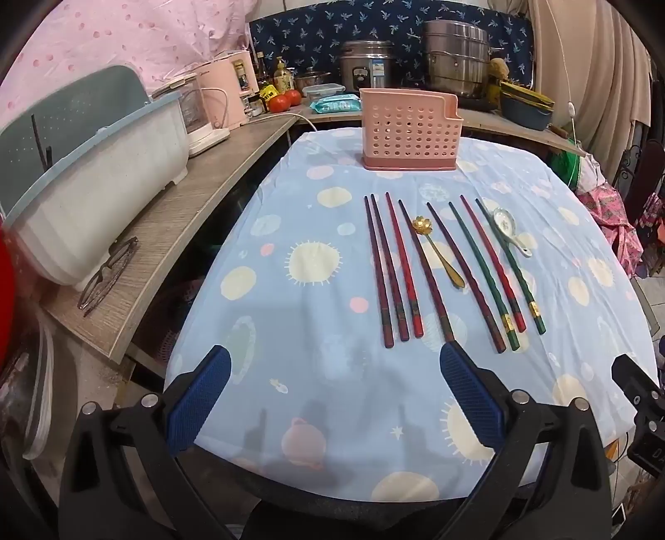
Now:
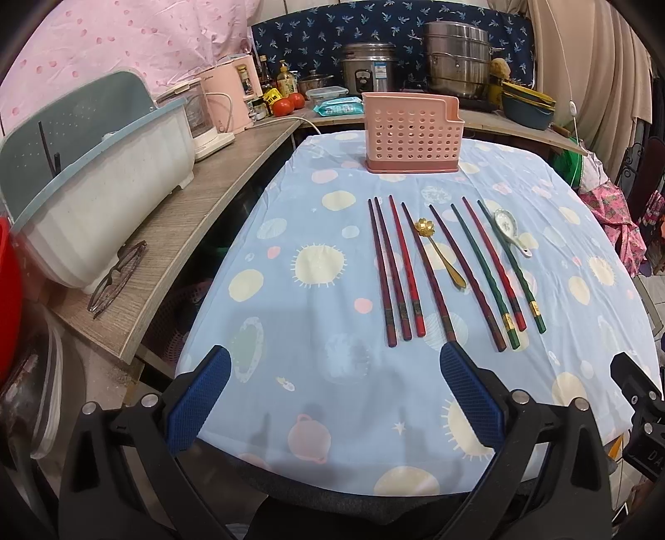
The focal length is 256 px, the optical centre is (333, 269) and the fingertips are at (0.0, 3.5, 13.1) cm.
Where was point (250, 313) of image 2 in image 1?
[243, 312]
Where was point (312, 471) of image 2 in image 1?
[307, 477]
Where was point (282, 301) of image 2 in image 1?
[276, 299]
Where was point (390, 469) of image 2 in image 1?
[388, 475]
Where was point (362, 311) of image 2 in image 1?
[358, 310]
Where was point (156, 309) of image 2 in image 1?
[146, 307]
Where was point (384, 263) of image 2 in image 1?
[381, 261]
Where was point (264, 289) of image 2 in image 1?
[257, 287]
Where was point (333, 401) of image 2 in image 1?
[330, 404]
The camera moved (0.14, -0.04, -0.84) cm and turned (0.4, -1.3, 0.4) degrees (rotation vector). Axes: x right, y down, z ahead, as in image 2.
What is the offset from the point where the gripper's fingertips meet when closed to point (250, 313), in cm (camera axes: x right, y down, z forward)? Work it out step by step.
In image 1: (243, 312)
Lens distortion: small
Corrected for the turn = (243, 312) rotated by (-0.4, 1.3, -0.4) degrees = (250, 314)
Disparity in y = 314 - 313 = 1 px, too small to triangulate
Depth by eye ≈ 26.6 cm
Right of the camera ≈ -9.0 cm
Down from the camera ≈ 4.8 cm
From the fingertips = (right, down, depth) - fingertips = (-9.0, 4.8, 26.6) - (0.0, 3.5, 13.1) = (-9.0, 1.3, 13.5) cm
Between the fingers? no
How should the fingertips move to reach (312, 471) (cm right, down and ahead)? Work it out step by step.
In image 1: (307, 477)
Lens distortion: too large to triangulate
Depth by eye ≈ 14.9 cm
Right of the camera ≈ -1.6 cm
Down from the camera ≈ 15.4 cm
From the fingertips = (right, down, depth) - fingertips = (-1.6, 15.4, 14.9) - (0.0, 3.5, 13.1) = (-1.6, 11.9, 1.8) cm
Between the fingers? no
